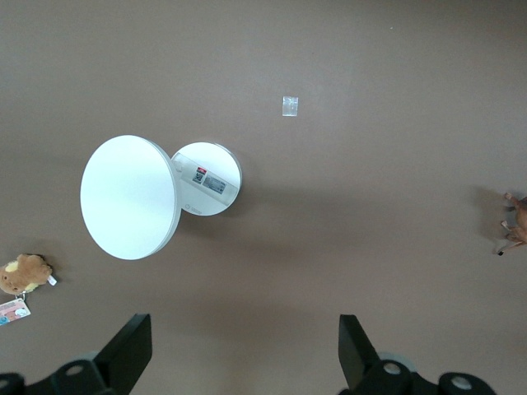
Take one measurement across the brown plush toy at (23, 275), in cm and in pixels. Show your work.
Real size ~ 5.9 cm
Edge pixels: (14, 261), (33, 290)
Size in pixels = sqrt((33 - 14)**2 + (290 - 261)**2) = 35 px
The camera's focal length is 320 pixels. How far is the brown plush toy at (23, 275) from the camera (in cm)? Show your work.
Distance from the camera = focal length * real size / size in pixels = 320 * 5.9 / 35 = 53.9 cm
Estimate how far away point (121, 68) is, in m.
0.496
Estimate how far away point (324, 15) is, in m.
0.479
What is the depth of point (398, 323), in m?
0.594
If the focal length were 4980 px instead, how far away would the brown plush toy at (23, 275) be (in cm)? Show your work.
Distance from the camera = focal length * real size / size in pixels = 4980 * 5.9 / 35 = 839.5 cm
